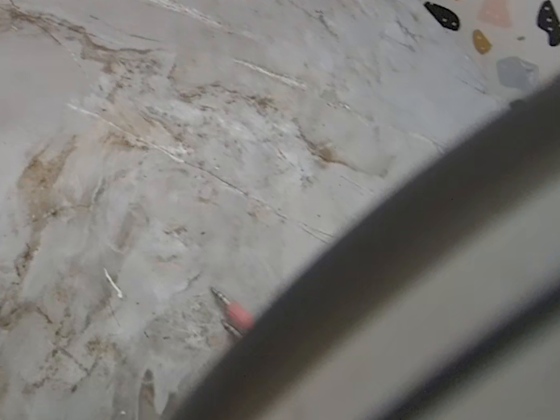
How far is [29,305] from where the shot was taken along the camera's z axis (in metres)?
0.267

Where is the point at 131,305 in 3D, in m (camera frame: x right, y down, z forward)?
(-0.083, 0.052, 0.305)

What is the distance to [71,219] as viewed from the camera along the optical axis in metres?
0.303

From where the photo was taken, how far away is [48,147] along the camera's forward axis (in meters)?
0.314

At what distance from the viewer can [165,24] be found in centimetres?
42.6

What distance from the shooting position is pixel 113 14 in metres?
0.398

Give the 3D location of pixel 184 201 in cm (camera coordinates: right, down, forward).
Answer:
(-6.2, -0.4, 35.9)

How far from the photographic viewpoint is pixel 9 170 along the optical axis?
29.1cm

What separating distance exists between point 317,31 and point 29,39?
0.927ft

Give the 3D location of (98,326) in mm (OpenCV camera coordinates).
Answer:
(-97, 60, 287)

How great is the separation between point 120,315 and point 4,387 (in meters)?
0.074

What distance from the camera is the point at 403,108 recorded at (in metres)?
0.549

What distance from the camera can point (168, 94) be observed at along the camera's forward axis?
15.52 inches

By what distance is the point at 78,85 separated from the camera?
34.8 cm

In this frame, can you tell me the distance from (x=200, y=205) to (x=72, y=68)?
4.90 inches
